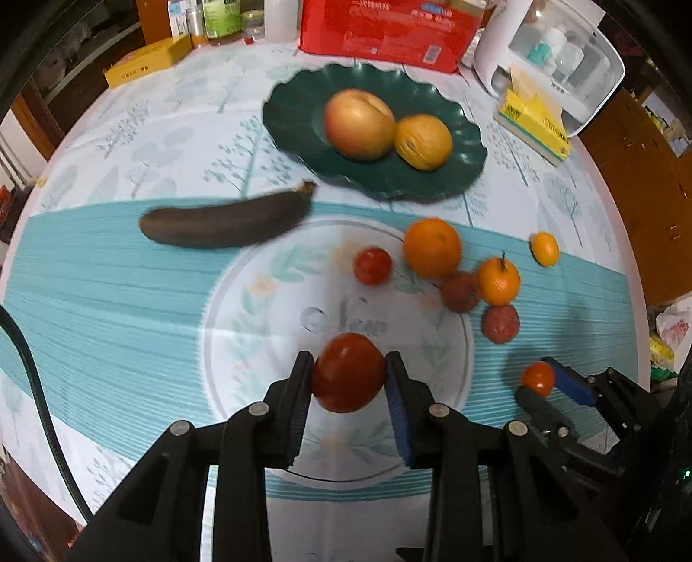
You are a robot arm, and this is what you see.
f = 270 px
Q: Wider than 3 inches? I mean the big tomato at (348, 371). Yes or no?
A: No
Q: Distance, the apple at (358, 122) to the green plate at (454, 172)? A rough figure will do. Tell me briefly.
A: About 4 inches.
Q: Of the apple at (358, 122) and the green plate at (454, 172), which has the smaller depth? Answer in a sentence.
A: It looks like the apple is nearer.
